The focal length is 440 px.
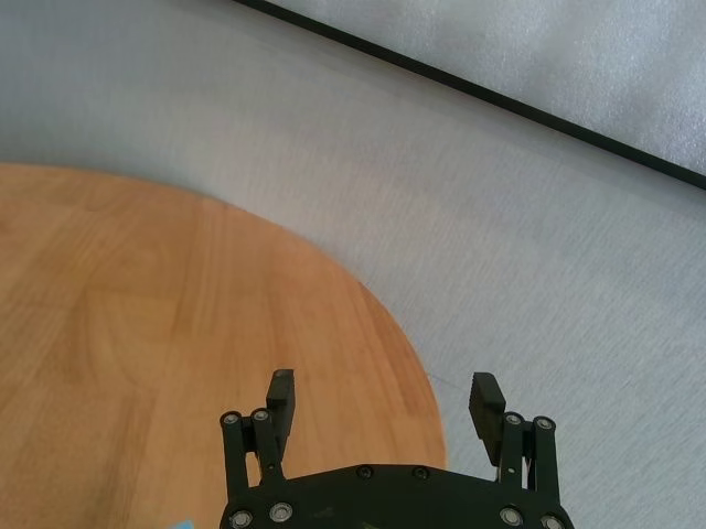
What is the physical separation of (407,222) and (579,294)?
0.222m

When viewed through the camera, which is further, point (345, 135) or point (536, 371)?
point (536, 371)

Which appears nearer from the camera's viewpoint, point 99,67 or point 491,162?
point 491,162

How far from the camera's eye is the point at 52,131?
0.632 m

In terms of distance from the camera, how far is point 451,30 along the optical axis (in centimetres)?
42.5

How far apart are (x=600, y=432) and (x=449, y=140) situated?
0.436m

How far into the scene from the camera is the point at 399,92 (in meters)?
0.483

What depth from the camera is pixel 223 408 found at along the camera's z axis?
0.308m

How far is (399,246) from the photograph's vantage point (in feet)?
1.818

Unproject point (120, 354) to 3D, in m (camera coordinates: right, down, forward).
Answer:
(-0.171, 0.064, 0.318)

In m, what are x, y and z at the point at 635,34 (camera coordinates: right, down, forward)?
(0.254, -0.209, 0.386)

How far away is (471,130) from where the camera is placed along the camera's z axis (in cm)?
47.8

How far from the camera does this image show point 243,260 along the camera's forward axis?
0.482 metres

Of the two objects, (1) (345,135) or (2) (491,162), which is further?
(1) (345,135)

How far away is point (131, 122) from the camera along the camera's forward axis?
0.591 m

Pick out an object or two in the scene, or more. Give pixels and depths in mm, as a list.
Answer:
- tabletop (145,299): 377 mm

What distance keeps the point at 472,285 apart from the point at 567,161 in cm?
17.9

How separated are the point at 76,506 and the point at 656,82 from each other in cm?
54.3
